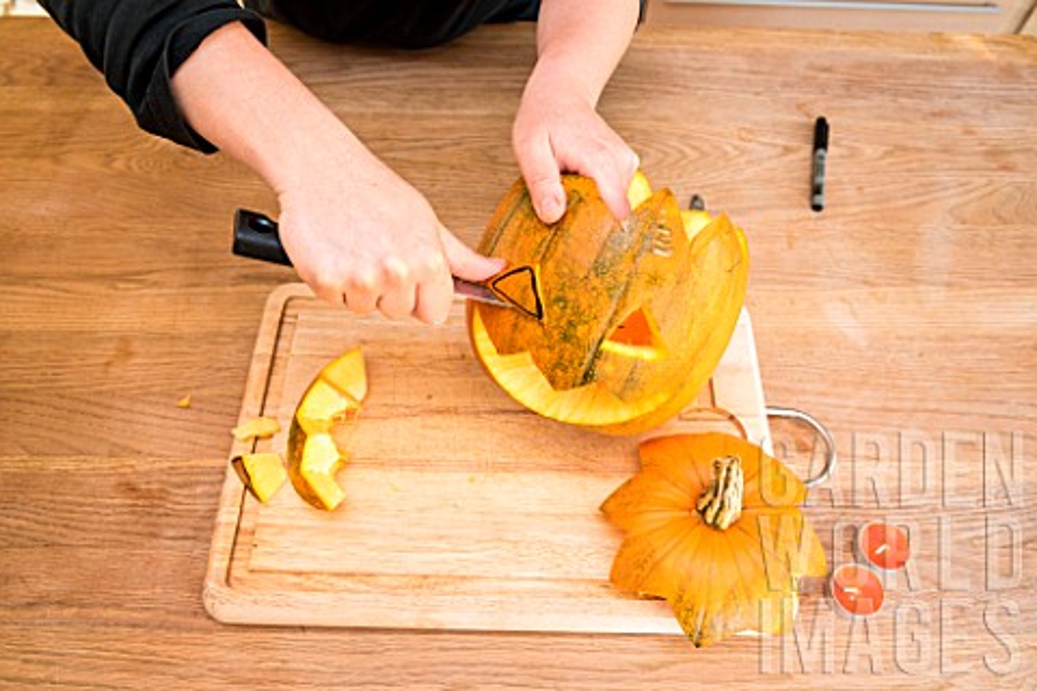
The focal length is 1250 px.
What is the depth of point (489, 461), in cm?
96.9
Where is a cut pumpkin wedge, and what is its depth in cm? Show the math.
Pixel: (325, 430)
Endpoints: (307, 502), (346, 353)
Span in pixels = √((346 − 307)² + (502 − 353)²) = 154 px
True span ≈ 11.8 cm
Distance = focal length × true span / span in pixels = 1250 × 11.8 / 154 = 95.8 cm
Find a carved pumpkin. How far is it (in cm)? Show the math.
Pixel: (610, 305)
Endpoints: (469, 335), (746, 275)
Span in pixels = √((746 − 469)² + (335 − 275)²) = 283 px
True span ≈ 20.1 cm
Distance = focal length × true span / span in pixels = 1250 × 20.1 / 283 = 88.8 cm
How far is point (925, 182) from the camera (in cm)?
116.4
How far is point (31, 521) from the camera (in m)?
0.951
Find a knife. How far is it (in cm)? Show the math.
Pixel: (273, 251)
Endpoints: (234, 232), (519, 305)
Span in pixels = √((519 − 234)² + (305 − 232)²) = 294 px
True span ≈ 20.1 cm
Distance = focal length × true span / span in pixels = 1250 × 20.1 / 294 = 85.5 cm
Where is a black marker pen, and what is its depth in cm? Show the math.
Pixel: (819, 165)
Endpoints: (815, 210), (822, 117)
Span in pixels = √((822 − 815)² + (210 − 117)²) = 93 px
True span ≈ 8.5 cm
Distance = focal length × true span / span in pixels = 1250 × 8.5 / 93 = 114.2 cm
